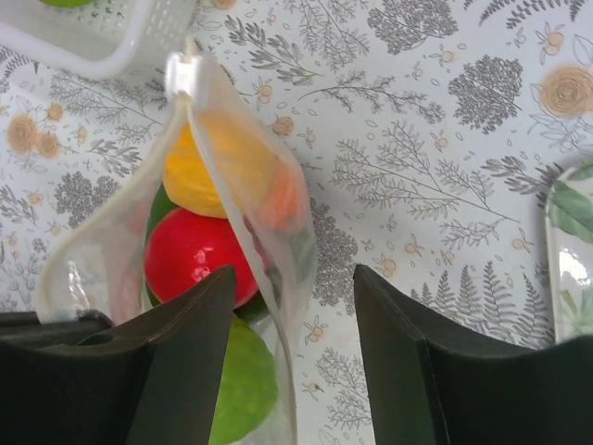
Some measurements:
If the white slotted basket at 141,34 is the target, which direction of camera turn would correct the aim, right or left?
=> left
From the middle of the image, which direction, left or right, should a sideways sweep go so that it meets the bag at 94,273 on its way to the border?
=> left
